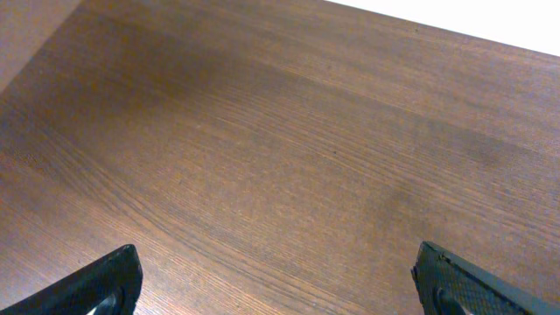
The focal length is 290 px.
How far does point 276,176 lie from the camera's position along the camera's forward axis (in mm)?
355

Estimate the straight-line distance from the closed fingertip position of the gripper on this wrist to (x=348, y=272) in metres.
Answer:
0.240

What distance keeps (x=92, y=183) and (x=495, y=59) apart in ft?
1.876

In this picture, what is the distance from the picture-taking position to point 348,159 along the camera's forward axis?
1.156 ft

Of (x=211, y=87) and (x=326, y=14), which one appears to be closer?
(x=211, y=87)

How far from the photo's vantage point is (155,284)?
1.062 ft

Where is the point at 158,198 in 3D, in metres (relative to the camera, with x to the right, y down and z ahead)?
(-0.156, 0.051, 0.362)

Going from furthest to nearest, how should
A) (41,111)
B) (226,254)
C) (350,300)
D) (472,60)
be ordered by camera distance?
(41,111) > (472,60) > (226,254) > (350,300)

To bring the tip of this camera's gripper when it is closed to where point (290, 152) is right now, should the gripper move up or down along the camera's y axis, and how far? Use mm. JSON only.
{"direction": "up", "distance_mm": 41}

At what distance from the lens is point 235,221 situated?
340 mm

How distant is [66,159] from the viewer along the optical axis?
1.314 ft

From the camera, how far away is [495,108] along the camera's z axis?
0.355m

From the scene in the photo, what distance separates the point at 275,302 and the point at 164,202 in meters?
0.182

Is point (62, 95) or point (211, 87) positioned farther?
point (62, 95)

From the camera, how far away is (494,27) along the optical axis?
0.371 meters

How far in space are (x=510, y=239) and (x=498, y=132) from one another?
128mm

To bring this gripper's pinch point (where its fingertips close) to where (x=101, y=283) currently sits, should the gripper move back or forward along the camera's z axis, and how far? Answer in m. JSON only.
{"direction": "back", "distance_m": 0.021}

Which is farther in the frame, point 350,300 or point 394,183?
point 394,183

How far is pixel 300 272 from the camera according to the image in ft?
1.019

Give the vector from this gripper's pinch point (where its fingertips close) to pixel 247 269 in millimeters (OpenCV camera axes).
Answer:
(-37, 92, 223)

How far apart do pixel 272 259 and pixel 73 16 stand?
22.19 inches

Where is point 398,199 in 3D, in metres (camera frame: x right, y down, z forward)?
(0.136, 0.047, 0.328)

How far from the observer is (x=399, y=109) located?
370mm

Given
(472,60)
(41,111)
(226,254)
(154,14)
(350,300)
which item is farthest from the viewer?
(154,14)

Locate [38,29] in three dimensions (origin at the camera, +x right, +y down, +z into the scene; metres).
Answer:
(-0.420, -0.223, 0.487)

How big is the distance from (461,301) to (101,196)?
16.28 inches

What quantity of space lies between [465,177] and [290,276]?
0.761 ft
